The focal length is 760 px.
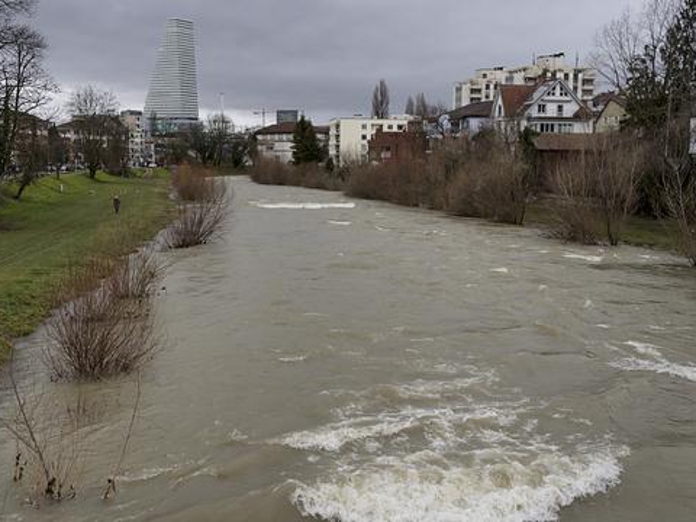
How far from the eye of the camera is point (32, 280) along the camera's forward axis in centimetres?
1807

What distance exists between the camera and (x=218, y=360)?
39.4 ft

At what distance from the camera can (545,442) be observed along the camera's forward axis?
28.9ft

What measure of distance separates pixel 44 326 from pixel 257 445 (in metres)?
7.61

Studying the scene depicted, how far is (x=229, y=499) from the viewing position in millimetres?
7241

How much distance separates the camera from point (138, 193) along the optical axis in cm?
6231

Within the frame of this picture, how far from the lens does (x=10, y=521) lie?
21.7ft

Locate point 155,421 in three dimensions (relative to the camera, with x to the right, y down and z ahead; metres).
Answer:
(-2.37, 1.98, 9.20)

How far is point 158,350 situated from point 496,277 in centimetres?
1129

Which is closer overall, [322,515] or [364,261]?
[322,515]

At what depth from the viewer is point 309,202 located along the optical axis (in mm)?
58487

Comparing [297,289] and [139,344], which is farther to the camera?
[297,289]

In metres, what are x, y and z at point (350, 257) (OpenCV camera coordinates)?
(0.06, -0.12, 25.09)

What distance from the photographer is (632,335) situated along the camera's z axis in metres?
14.3

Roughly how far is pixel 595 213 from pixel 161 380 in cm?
2397

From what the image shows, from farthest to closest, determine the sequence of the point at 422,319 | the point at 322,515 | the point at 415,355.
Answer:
the point at 422,319
the point at 415,355
the point at 322,515

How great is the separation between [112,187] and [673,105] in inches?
1981

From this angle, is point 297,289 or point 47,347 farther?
point 297,289

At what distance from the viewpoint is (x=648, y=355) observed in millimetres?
12813

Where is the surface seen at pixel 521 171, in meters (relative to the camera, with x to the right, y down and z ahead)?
(8.66, -4.47, 38.45)

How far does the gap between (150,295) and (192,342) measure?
3.63 meters

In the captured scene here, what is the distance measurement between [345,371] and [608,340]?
5413 millimetres

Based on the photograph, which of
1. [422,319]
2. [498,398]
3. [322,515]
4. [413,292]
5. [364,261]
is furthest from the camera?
[364,261]
